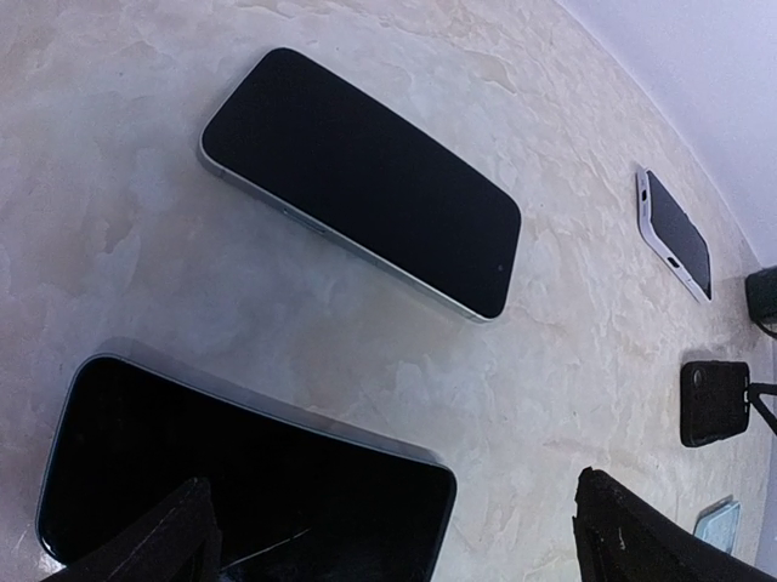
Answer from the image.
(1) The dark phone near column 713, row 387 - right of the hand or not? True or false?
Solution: true
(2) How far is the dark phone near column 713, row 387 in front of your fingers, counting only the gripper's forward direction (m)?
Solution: Still 0.179 m.
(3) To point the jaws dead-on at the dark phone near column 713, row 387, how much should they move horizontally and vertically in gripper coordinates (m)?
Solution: The gripper should go 0.301 m right and 0.131 m down.
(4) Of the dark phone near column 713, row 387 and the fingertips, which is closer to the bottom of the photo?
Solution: The fingertips are closer to the bottom edge than the dark phone near column 713, row 387.
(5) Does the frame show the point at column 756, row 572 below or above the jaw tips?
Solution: The point at column 756, row 572 appears below the jaw tips in the frame.
